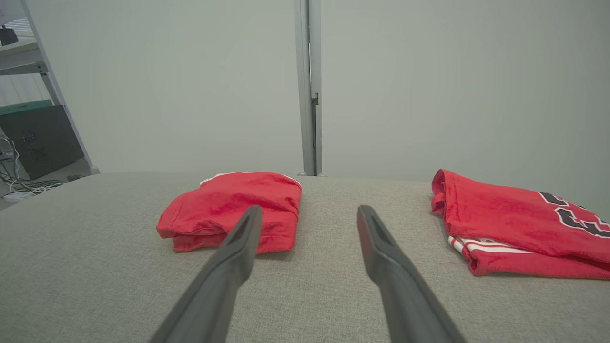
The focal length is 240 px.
Input: Along the viewing direction, how far away is pixel <443, 71>? [inches] Tell me briefly.
Output: Maybe 24.1 inches.
Input: How much farther into the scene does pixel <468, 44> lie than pixel <115, 220>? [inches] Tell me briefly.
Output: Roughly 8.8 inches.
Input: Determine whether pixel <438, 184> or pixel <83, 44> is closer to the camera. Answer in a sentence.
Output: Pixel <438, 184> sits closer.
Input: How far back from the lens is pixel <365, 53>? [inches] Answer in a sentence.
Output: Pixel <365, 53> sits about 24.9 inches away.
Input: Determine whether pixel <191, 67> is positioned at a distance of less than 10 inches from the camera. Write 1 for yes and 0 for no.
Output: 0
